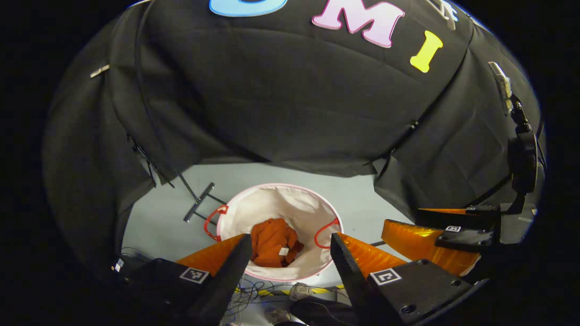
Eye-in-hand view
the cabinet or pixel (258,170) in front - not in this picture
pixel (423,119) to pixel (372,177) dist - 71.3 centimeters
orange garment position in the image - (272,242)
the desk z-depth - not in this picture
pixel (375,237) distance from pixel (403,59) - 123.5 centimeters
